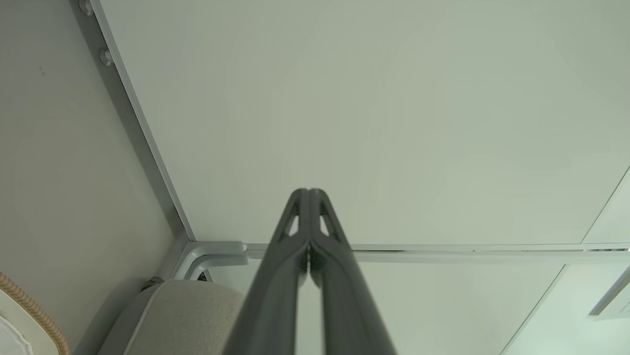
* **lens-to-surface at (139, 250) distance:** 28.0 in
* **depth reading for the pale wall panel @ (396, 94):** 22.6 in
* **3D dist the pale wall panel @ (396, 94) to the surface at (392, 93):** 0.3 in
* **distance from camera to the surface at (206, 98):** 23.5 in
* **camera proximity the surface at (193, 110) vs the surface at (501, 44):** The surface at (501, 44)
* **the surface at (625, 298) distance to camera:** 35.4 in
